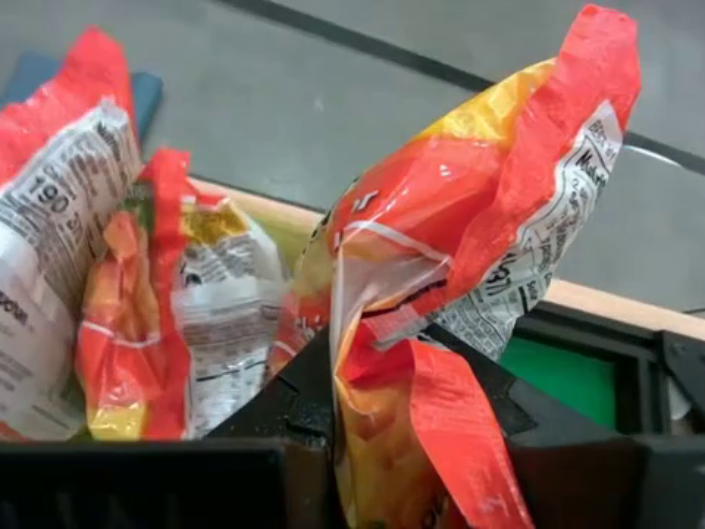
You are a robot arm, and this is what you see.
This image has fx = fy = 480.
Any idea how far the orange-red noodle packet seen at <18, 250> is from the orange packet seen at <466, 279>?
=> 112mm
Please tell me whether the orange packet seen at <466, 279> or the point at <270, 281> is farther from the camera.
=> the point at <270, 281>
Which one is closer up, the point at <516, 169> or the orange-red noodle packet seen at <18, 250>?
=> the point at <516, 169>
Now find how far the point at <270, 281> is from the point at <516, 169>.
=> 92mm
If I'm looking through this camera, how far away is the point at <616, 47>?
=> 97mm
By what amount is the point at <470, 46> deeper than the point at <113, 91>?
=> 1411mm
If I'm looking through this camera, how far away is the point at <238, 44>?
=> 1344mm
